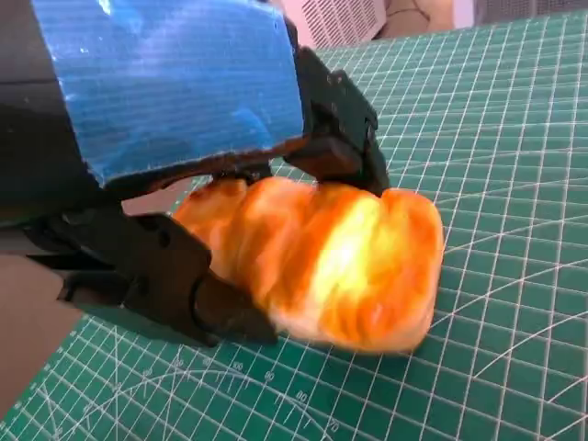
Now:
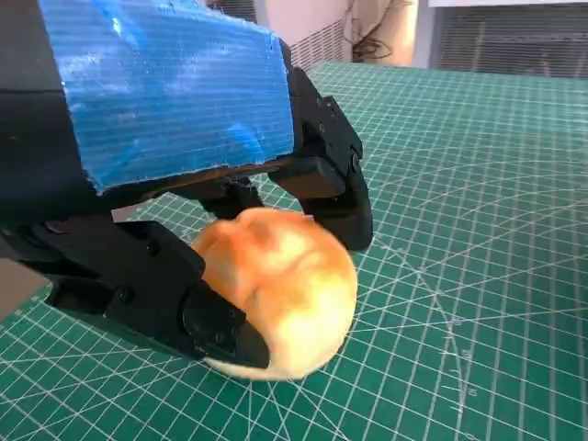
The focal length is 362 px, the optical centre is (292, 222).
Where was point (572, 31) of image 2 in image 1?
out of view
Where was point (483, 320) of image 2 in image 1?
out of view
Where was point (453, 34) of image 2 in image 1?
out of view
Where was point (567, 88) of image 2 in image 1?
out of view
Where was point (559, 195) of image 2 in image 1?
out of view
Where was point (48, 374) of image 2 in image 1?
out of view
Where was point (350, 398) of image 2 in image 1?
out of view
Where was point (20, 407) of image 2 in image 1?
out of view
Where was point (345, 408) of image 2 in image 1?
out of view
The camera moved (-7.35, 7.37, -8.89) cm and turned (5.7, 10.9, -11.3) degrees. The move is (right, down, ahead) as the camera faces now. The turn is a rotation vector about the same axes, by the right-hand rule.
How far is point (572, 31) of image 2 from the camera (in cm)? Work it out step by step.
In image 1: out of view, so can't triangulate
Depth by eye ≈ 103.8 cm
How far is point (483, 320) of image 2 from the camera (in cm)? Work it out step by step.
In image 1: out of view, so can't triangulate
Depth by eye ≈ 15.3 cm
